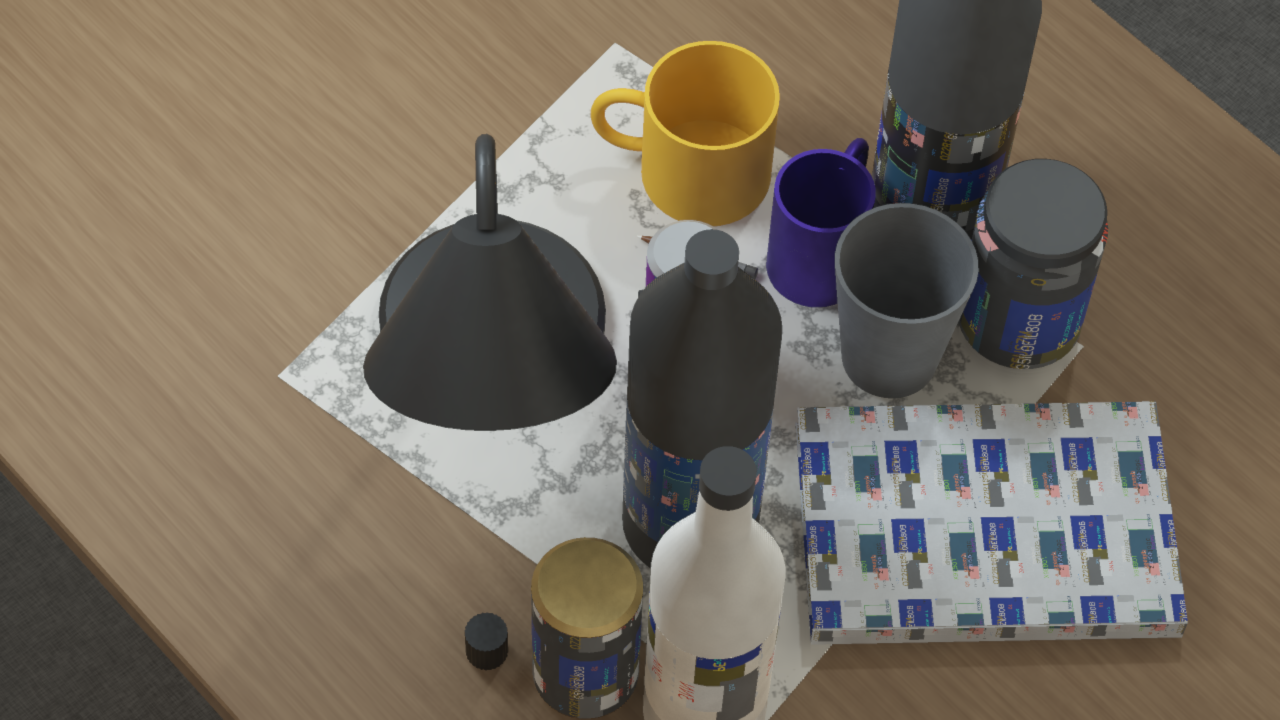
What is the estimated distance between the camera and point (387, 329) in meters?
1.74

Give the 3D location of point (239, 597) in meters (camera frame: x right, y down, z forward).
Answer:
(-0.252, 0.150, 1.869)

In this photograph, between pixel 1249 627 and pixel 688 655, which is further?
pixel 1249 627

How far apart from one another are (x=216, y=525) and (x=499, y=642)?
0.21 meters

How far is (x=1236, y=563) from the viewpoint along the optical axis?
6.229 feet

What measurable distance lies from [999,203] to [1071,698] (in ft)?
1.03

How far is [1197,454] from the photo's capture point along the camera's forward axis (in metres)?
1.94

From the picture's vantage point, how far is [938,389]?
6.428ft

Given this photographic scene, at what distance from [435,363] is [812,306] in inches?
14.83

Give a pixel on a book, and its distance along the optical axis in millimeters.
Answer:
(987, 523), 1884 millimeters

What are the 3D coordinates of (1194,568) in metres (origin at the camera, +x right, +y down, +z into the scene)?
(0.354, 0.133, 1.896)

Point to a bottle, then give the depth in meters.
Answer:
(714, 603), 1.645 meters

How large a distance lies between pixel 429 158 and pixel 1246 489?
1.954 feet

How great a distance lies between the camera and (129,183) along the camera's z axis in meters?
2.03

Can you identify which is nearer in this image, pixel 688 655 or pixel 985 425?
pixel 688 655

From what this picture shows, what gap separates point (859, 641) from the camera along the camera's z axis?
1.86 metres

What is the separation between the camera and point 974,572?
6.121 ft

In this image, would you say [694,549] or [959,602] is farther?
[959,602]

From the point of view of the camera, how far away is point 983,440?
6.286 feet
